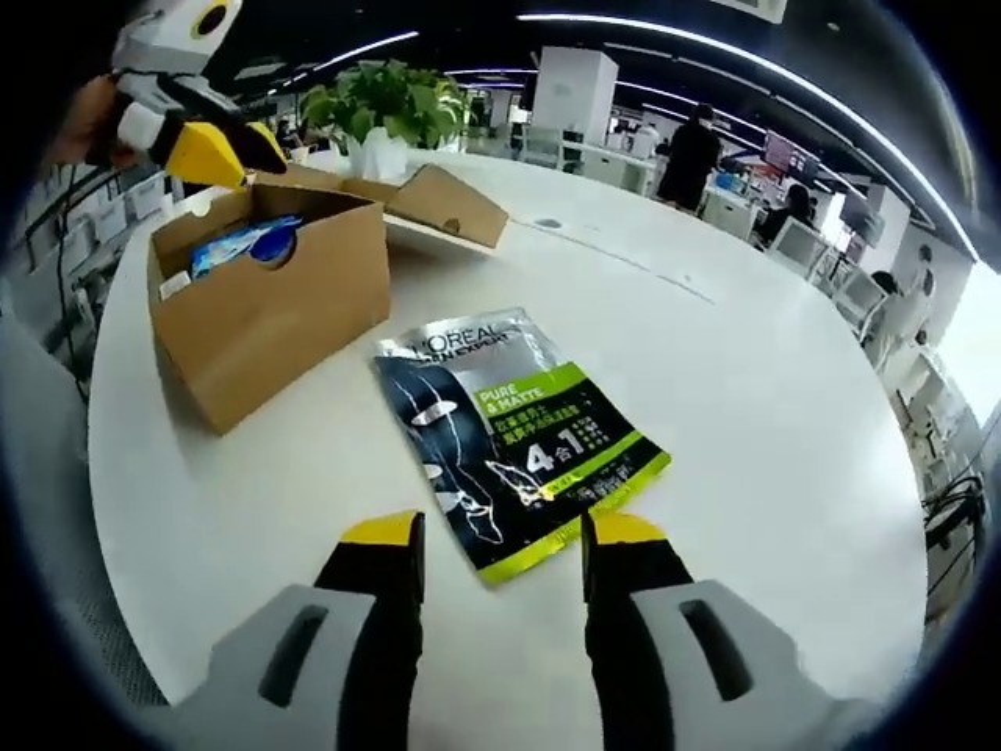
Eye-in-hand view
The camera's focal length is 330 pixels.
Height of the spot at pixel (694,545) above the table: 0 inches
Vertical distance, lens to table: 6 inches
